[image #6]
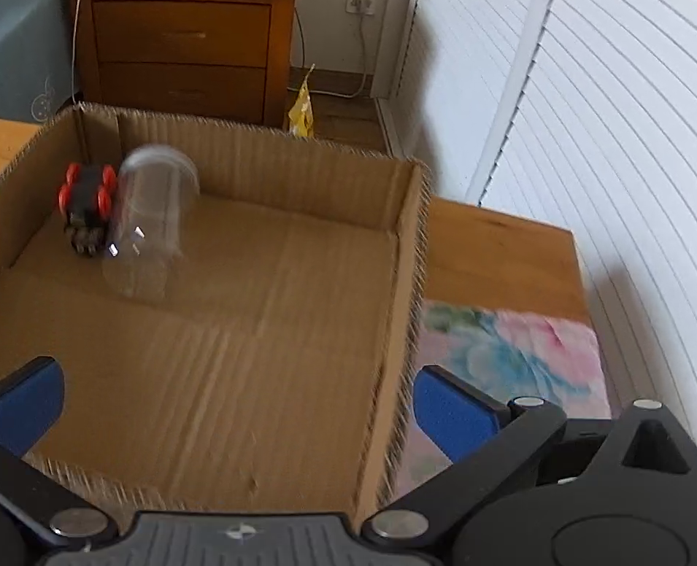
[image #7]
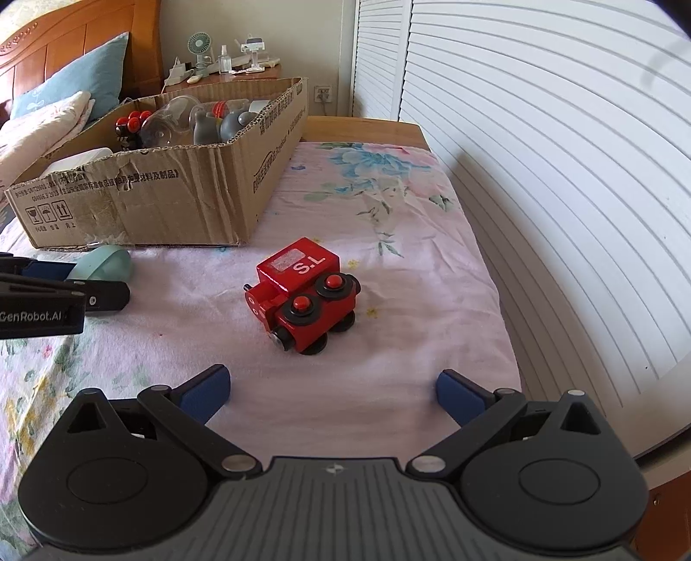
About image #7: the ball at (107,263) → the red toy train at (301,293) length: 14.0 cm
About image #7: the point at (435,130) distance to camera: 52.4 cm
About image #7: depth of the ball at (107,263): 17.7 cm
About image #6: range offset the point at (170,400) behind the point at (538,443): 18.5 cm
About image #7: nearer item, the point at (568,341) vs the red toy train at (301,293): the red toy train at (301,293)
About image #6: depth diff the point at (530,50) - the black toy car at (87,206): 36.7 cm
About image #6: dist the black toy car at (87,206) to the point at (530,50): 60.4 cm
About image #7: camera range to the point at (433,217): 23.7 cm
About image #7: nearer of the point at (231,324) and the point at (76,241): the point at (231,324)
